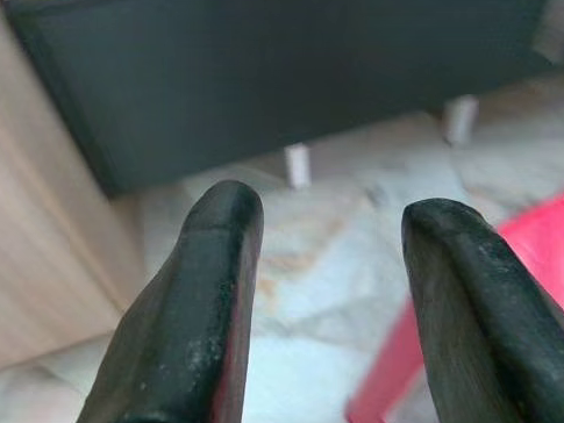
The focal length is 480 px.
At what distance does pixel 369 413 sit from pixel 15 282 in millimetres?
509

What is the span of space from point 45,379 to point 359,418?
547 millimetres

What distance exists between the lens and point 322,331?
2.824 feet

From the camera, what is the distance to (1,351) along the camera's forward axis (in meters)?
0.75

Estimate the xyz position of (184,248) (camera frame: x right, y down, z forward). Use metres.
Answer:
(-0.015, 0.005, 0.072)

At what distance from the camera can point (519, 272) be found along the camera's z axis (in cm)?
6.8

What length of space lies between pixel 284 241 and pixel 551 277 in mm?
636

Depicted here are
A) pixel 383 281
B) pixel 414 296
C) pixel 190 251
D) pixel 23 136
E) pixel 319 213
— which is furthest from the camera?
pixel 319 213

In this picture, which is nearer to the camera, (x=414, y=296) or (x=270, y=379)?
(x=414, y=296)

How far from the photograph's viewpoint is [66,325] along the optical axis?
0.75 meters

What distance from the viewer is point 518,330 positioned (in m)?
0.06

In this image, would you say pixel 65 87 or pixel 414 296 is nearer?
pixel 414 296

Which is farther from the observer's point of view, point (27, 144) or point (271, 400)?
point (271, 400)

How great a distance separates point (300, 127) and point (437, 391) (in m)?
0.77

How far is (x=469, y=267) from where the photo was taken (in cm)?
7.1

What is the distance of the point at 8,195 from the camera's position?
1.758 feet

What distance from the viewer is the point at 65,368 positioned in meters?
0.86

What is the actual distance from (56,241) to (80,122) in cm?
18.5

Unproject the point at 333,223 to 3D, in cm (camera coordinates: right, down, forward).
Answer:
(10.8, 2.6, 100.9)

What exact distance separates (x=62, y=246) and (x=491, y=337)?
2.107ft

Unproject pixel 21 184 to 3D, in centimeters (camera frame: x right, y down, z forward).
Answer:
(-28.7, -3.0, 52.9)

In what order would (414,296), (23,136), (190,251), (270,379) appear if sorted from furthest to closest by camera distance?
1. (270,379)
2. (23,136)
3. (414,296)
4. (190,251)

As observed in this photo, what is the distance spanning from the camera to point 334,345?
0.84 metres
